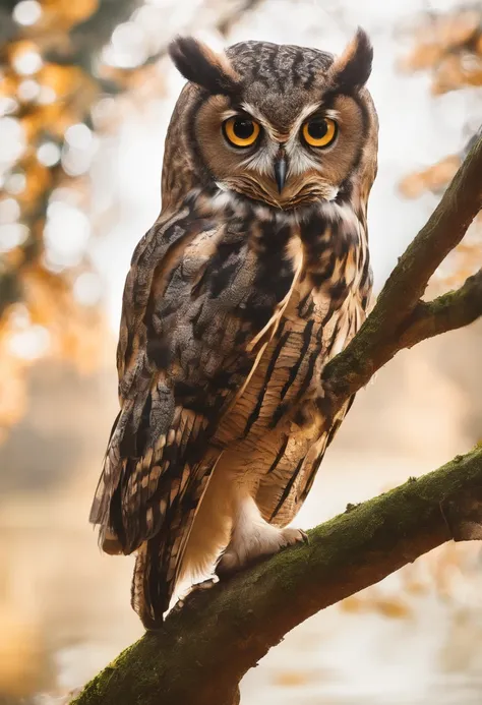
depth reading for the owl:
66.5 cm
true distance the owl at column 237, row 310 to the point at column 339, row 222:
9.3 cm
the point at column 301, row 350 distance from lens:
68.6 cm
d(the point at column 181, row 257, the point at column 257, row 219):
5.0 cm
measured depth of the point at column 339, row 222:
70.9 cm
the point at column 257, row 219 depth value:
69.2 cm
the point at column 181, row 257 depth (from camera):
69.0 cm
